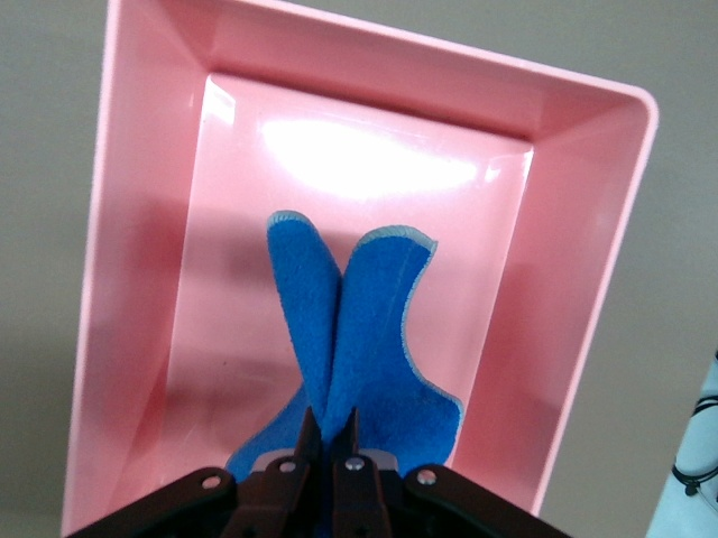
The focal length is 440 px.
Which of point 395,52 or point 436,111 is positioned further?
point 436,111

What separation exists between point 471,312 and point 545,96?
0.501ft

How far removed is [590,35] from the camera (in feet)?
0.93

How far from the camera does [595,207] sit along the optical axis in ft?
0.73

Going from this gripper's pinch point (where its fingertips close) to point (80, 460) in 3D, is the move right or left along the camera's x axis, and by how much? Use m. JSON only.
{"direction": "left", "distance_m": 0.129}

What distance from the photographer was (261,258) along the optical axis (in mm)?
294

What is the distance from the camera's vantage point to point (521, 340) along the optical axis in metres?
0.27

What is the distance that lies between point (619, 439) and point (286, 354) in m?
0.27

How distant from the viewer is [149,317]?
0.854 ft

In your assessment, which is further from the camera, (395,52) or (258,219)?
(258,219)

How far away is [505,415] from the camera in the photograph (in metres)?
0.28

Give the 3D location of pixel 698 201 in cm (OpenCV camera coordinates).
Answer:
(24.1, -5.0, 30.8)

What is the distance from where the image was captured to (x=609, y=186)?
21.6 cm

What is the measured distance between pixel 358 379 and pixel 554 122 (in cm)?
19.3

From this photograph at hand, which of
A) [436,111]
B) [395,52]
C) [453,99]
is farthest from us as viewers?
[436,111]

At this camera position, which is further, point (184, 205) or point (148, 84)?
point (184, 205)

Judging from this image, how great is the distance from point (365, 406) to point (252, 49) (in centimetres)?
19.5

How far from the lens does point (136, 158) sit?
210 millimetres

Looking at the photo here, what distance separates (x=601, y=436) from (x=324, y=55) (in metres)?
0.34

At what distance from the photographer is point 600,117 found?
0.22 metres

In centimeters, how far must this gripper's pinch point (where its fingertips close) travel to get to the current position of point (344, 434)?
2.8

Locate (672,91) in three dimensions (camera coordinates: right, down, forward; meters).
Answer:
(0.211, -0.122, 0.292)

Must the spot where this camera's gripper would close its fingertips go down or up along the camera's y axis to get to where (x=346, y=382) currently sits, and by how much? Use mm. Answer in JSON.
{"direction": "up", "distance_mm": 20}

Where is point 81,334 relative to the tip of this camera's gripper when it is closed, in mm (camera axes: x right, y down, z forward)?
(-118, -30, 34)

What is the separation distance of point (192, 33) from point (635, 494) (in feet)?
1.49

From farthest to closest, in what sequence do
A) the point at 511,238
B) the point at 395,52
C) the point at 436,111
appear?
the point at 511,238, the point at 436,111, the point at 395,52

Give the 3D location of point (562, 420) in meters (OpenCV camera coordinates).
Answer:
(0.103, 0.077, 0.221)
